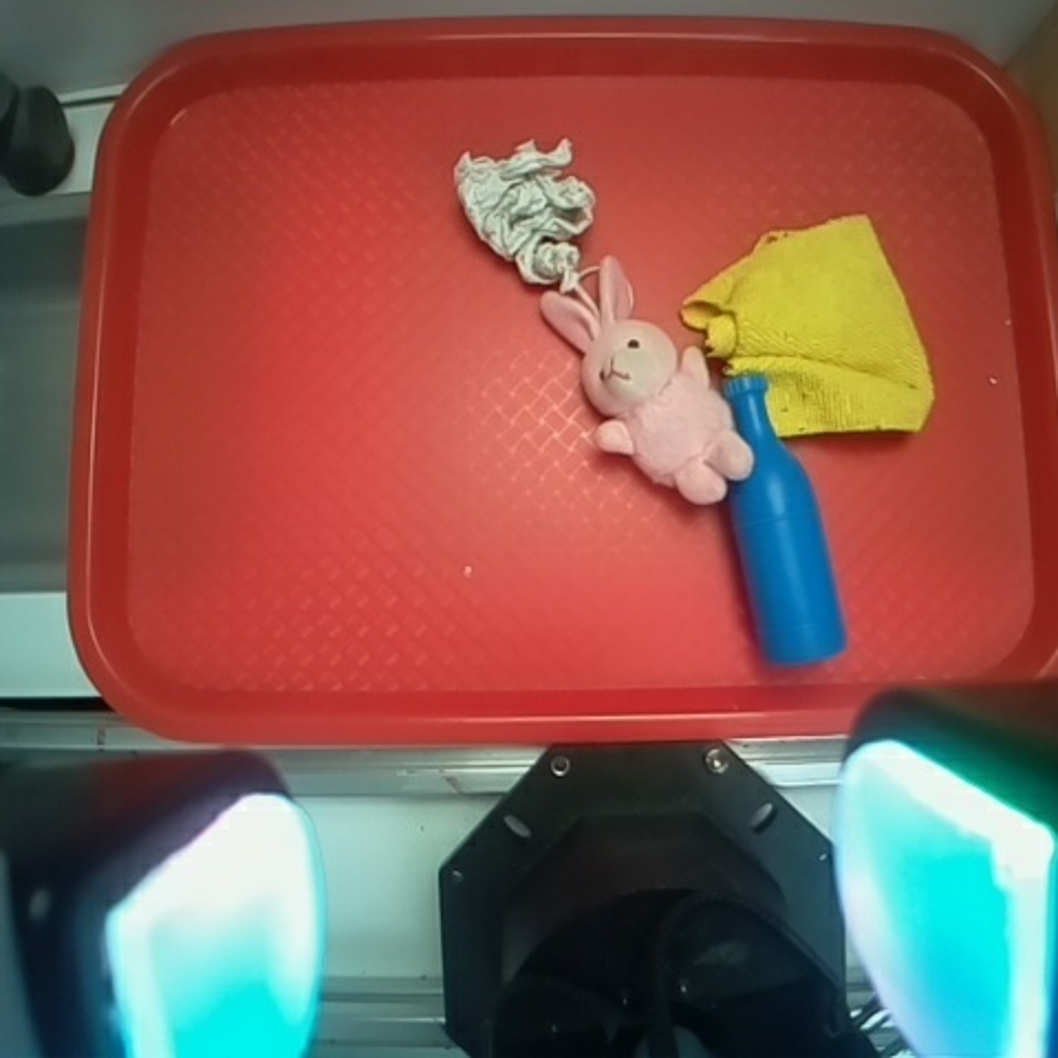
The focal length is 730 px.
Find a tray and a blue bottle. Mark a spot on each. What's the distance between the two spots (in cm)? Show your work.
Tray: pixel (309, 574), depth ≈ 29.4 cm
Blue bottle: pixel (781, 530), depth ≈ 26.8 cm
Difference across the image ≈ 18.5 cm
Depth difference = 29.4 − 26.8 = 2.6 cm
Straight-line distance = √(difference across the image² + depth difference²) = √(18.5² + 2.6²) = 18.7 cm
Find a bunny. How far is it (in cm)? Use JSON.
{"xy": [651, 393], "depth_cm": 26.8}
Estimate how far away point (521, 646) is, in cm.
29.2
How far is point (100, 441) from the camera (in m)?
0.29
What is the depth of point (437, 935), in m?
0.29
